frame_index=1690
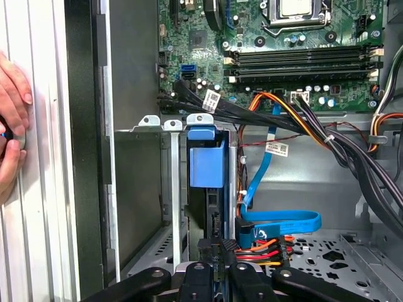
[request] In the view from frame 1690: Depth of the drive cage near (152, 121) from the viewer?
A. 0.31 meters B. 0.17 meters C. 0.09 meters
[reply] B
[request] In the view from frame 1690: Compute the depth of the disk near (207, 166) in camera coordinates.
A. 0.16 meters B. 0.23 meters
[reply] A
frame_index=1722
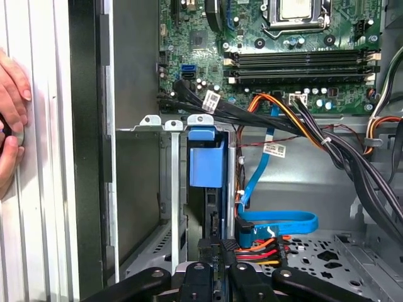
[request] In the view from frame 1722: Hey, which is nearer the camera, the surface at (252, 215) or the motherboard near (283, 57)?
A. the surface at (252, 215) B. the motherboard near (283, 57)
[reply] A
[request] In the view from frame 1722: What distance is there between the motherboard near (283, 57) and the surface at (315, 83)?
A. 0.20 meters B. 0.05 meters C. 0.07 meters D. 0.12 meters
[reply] B
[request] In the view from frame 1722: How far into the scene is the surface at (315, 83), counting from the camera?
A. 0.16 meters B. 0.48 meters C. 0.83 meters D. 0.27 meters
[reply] D
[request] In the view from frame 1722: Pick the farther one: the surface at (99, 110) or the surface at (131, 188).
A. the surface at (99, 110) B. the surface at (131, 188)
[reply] B
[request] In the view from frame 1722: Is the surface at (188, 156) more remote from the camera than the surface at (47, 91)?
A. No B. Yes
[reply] A
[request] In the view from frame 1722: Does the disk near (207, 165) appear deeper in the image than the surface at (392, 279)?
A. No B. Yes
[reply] A
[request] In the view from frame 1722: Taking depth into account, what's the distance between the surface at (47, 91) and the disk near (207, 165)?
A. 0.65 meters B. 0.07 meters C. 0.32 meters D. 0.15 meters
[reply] C
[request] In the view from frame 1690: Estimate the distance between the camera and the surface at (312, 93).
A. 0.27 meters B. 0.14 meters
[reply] A
